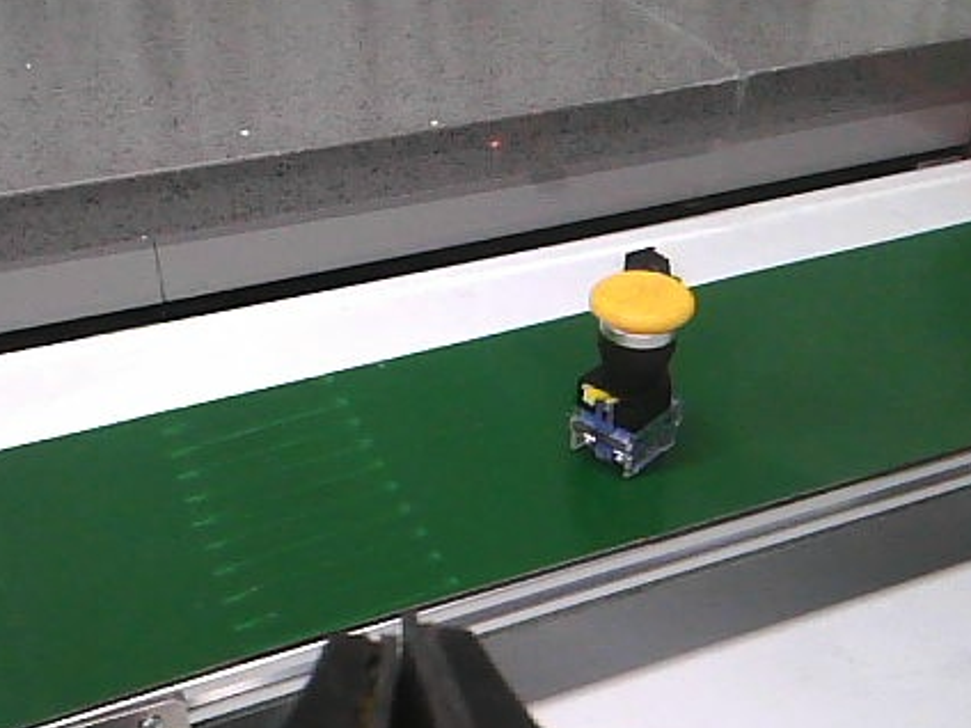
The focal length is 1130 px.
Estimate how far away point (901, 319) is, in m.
0.54
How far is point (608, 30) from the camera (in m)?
0.77
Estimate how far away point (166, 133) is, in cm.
65.7
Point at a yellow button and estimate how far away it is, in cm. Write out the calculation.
Position in the image: (644, 303)
Edge pixels: (591, 302), (695, 302)
Apparent size = 695 - 591 = 104 px
Actual size ≈ 3.9 cm
Distance = focal length * actual size / apparent size = 1130 * 3.9 / 104 = 42.4 cm
